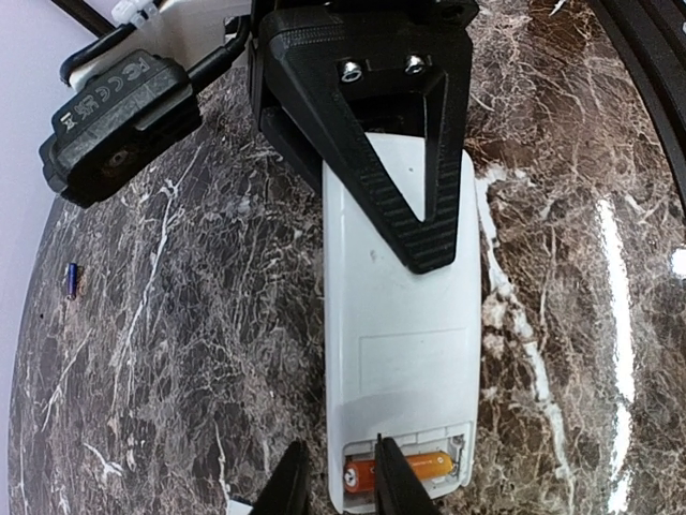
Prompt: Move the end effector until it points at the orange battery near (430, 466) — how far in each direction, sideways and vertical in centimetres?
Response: right by 3, then down by 2

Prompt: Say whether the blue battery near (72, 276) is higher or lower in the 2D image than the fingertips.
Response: higher

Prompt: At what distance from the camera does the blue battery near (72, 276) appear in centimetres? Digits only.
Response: 33

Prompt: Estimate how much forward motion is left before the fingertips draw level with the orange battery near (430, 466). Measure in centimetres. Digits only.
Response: 1

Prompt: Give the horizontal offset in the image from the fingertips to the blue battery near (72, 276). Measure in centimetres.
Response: left by 28

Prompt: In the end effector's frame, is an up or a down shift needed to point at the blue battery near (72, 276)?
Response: down

